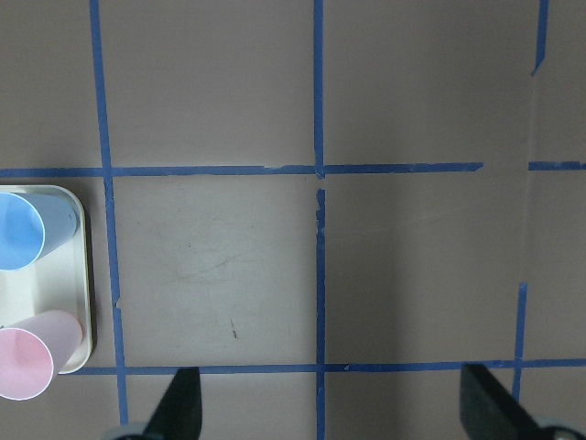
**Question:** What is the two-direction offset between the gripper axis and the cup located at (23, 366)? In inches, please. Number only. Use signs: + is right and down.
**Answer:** -12.3, 5.3

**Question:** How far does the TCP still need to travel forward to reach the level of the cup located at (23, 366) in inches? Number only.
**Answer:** 11.3

